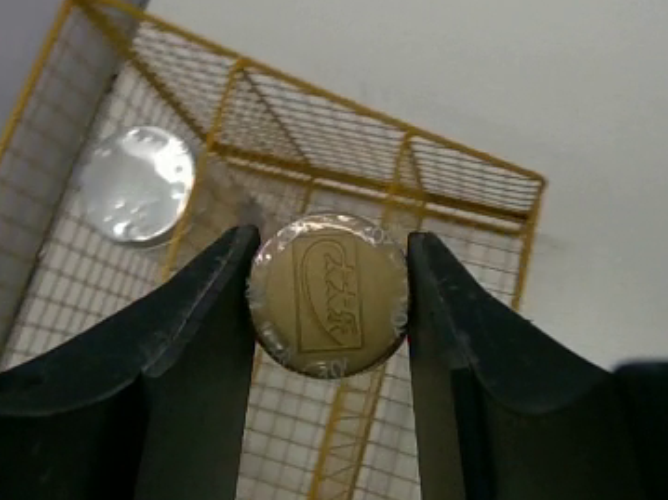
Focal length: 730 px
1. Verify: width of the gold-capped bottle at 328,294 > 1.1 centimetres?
Yes
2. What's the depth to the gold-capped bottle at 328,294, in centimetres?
Roughly 11.5 centimetres
